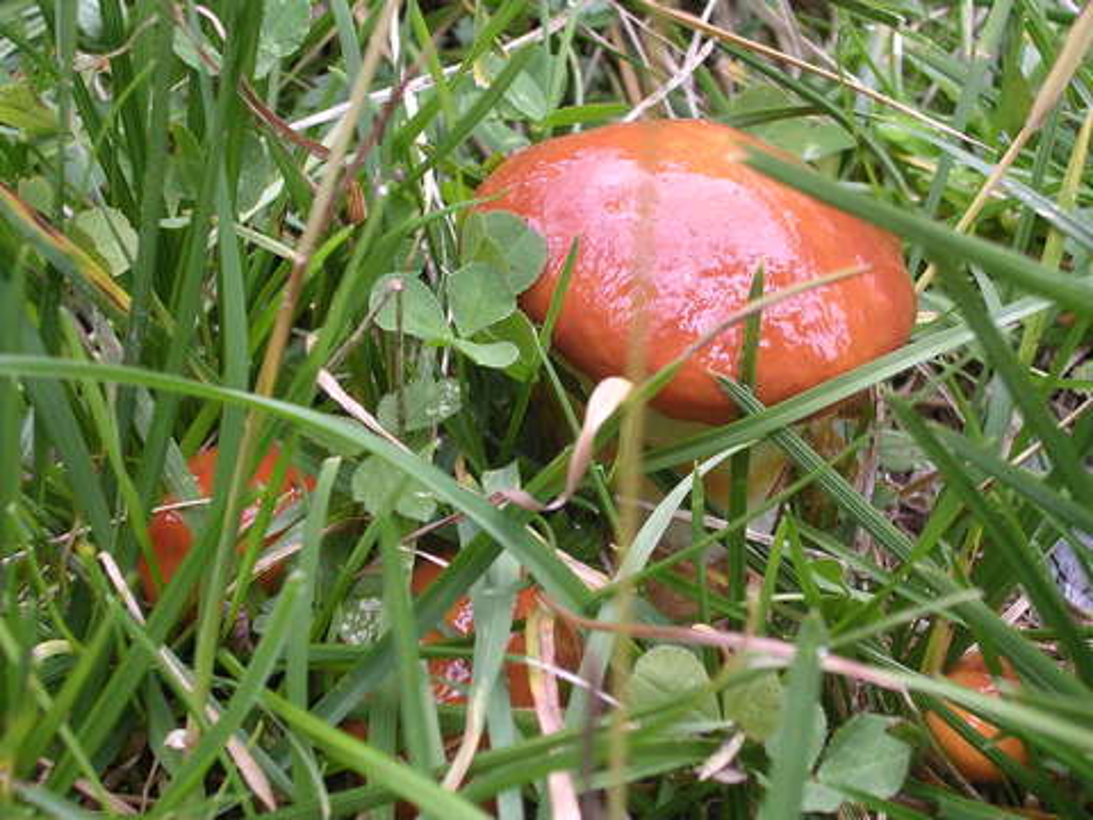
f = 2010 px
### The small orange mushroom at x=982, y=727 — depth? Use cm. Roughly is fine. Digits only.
32

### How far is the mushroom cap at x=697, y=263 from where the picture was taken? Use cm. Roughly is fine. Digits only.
32

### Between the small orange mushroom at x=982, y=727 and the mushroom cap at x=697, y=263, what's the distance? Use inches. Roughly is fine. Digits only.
3

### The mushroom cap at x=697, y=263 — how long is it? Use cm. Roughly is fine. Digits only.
7

